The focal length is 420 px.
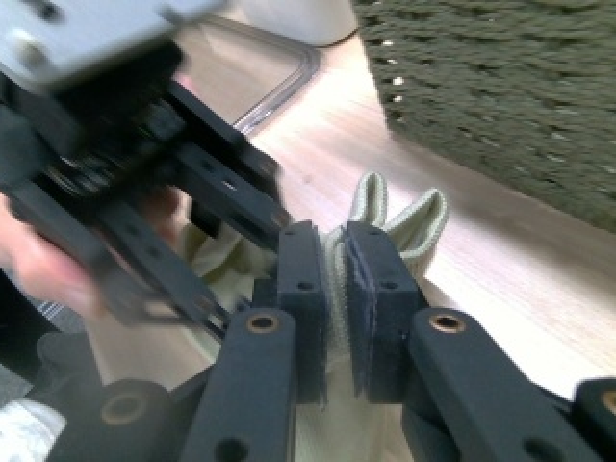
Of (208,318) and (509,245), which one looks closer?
(208,318)

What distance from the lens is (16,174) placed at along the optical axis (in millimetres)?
128

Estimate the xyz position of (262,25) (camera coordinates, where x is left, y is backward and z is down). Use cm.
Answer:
(3.8, -34.9, -17.3)

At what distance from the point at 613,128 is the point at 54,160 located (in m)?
0.174

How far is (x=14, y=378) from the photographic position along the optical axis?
1200 mm

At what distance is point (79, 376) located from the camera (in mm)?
318

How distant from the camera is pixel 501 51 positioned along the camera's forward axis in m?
0.139

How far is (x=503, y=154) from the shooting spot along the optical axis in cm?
17.2

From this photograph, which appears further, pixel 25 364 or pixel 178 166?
pixel 25 364

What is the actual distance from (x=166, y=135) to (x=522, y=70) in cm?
12.4

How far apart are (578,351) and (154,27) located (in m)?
0.164

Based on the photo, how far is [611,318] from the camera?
141mm

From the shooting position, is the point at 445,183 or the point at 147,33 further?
the point at 445,183

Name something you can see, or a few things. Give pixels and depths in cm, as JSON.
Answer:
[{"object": "sock", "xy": [424, 226], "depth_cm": 13.7}]

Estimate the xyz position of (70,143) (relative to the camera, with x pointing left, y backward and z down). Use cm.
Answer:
(7.4, -12.6, -2.7)

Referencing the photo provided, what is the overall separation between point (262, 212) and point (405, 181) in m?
0.083

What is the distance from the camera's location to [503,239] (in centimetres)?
17.1

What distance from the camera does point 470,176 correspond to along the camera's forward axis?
0.195 metres
